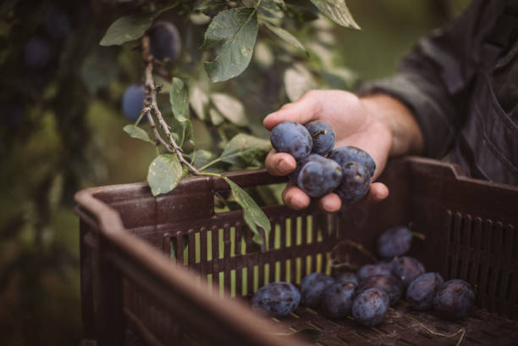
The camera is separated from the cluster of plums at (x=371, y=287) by 56.7 centimetres.
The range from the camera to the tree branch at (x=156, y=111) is 54.4 centimetres.
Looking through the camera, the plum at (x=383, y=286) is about 57.5 centimetres away.
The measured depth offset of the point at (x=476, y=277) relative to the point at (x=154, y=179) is 8.5 centimetres.
